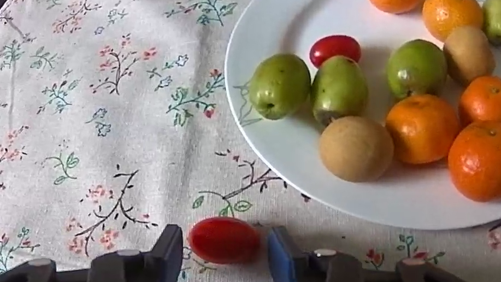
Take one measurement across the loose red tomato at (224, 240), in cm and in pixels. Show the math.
Physical size ≈ 2.0 cm
Edge pixels: (224, 264), (226, 216)
Size in the image = √((226 - 224)² + (264 - 216)²) = 48 px
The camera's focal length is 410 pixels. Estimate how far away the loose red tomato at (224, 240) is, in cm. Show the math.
Depth = focal length · physical size / size in the image = 410 · 2.0 / 48 = 17.1 cm
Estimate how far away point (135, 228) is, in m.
0.199
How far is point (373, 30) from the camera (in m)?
0.217
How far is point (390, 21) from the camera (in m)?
0.217
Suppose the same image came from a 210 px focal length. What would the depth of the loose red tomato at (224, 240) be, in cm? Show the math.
Depth = focal length · physical size / size in the image = 210 · 2.0 / 48 = 8.8 cm
